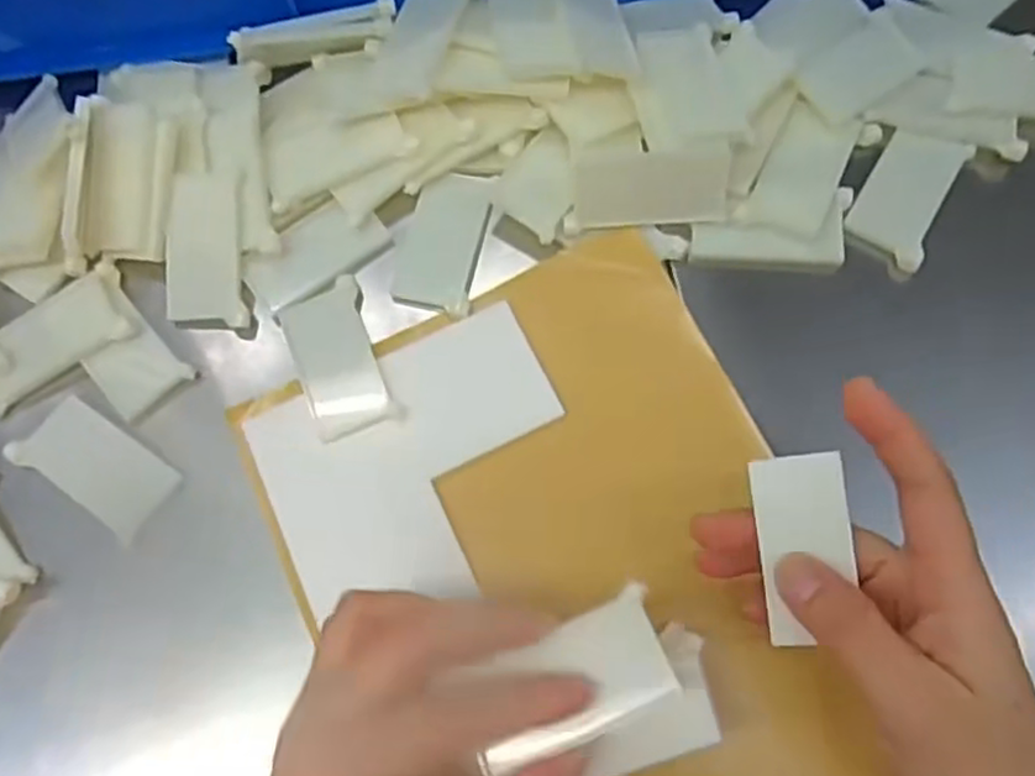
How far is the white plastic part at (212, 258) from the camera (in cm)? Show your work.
Edge pixels: (224, 169), (233, 328)
True span ~ 7.6 cm
Span in the image = sqrt((233 - 224)**2 + (328 - 169)**2) = 159 px
Focal length ~ 820 px
Distance from the camera = focal length * true span / span in the image = 820 * 7.6 / 159 = 39.2 cm
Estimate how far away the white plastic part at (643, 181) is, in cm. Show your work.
Edge pixels: (575, 191), (728, 180)
True span ~ 7.2 cm
Span in the image = sqrt((728 - 575)**2 + (191 - 180)**2) = 153 px
Distance from the camera = focal length * true span / span in the image = 820 * 7.2 / 153 = 38.6 cm
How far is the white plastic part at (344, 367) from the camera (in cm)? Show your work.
Edge pixels: (316, 294), (364, 427)
True span ~ 6.5 cm
Span in the image = sqrt((364 - 316)**2 + (427 - 294)**2) = 141 px
Distance from the camera = focal length * true span / span in the image = 820 * 6.5 / 141 = 37.8 cm
